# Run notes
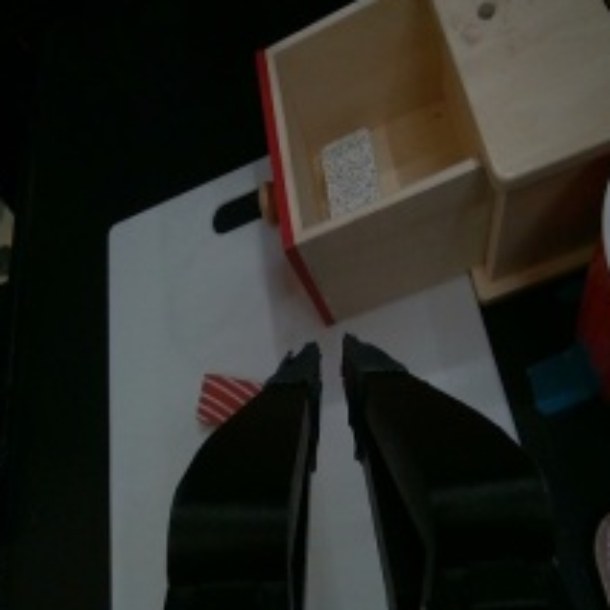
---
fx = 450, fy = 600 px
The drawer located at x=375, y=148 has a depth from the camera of 35 centimeters.
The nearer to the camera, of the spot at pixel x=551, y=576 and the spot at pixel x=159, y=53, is the spot at pixel x=551, y=576.
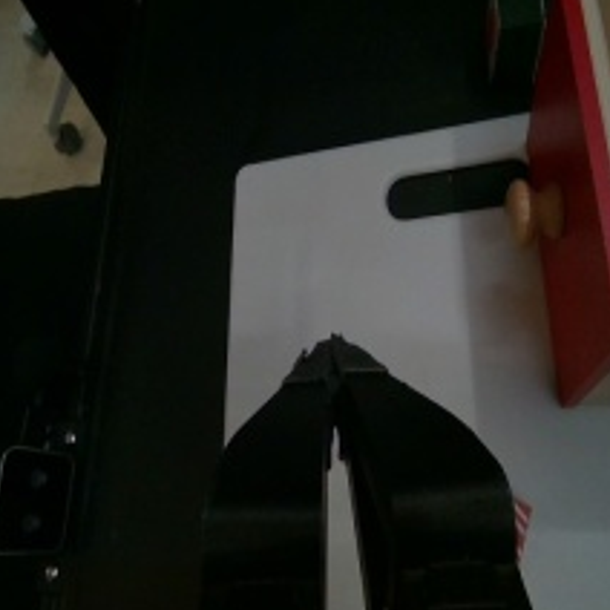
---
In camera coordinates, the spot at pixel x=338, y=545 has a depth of 23 centimeters.
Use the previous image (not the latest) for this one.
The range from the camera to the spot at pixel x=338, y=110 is 34 centimeters.
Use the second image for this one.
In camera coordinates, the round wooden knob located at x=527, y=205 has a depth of 19 centimeters.
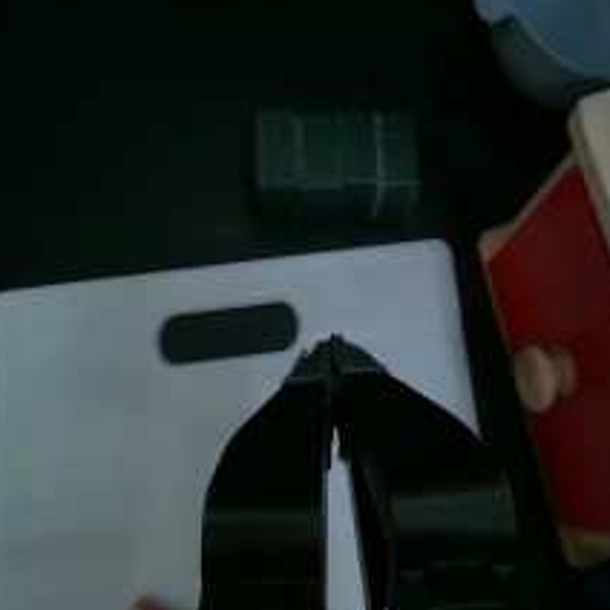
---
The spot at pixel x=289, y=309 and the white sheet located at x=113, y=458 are 12 centimeters apart.
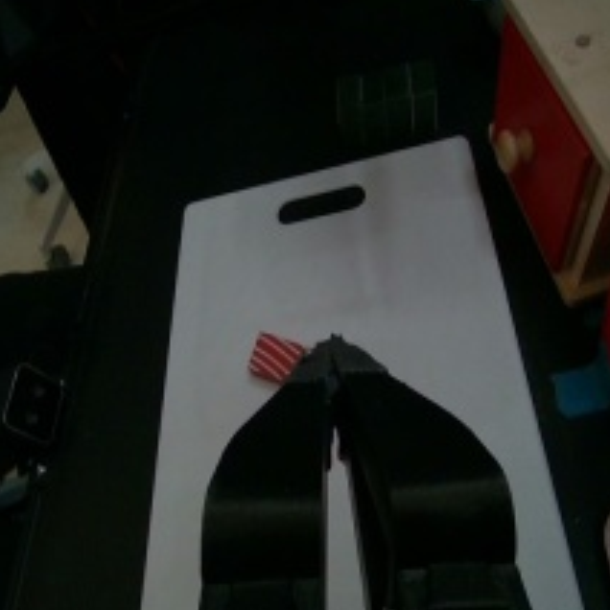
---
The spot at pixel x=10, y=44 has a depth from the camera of 63 centimeters.
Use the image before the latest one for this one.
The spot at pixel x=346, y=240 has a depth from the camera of 28 centimeters.
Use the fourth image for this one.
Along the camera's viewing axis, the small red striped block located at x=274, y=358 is 35 centimeters out.
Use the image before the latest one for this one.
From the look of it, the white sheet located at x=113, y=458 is 25 centimeters from the camera.
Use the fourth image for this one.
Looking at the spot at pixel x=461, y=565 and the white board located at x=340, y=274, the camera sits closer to the spot at pixel x=461, y=565.
